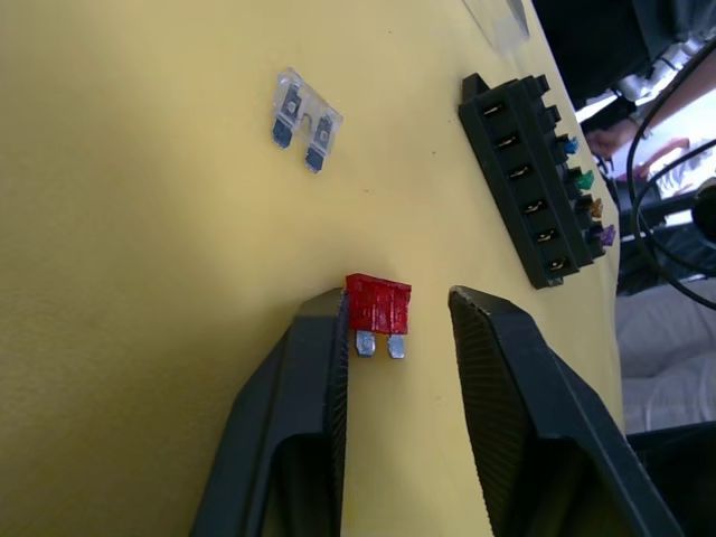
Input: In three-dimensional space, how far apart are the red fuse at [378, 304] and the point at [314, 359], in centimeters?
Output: 3.8 cm
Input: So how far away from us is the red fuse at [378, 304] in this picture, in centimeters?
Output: 10.3 cm
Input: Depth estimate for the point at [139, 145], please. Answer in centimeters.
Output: 7.6 cm
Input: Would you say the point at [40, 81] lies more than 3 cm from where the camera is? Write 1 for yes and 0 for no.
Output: 1
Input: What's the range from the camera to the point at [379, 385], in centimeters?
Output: 10.7 cm
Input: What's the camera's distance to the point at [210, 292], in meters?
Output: 0.079 m
